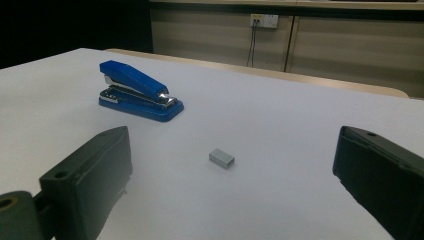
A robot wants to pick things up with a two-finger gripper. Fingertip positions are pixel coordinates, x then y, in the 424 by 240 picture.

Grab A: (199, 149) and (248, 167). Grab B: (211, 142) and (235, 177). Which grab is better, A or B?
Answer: A

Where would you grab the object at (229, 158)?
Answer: [[197, 154], [247, 163]]

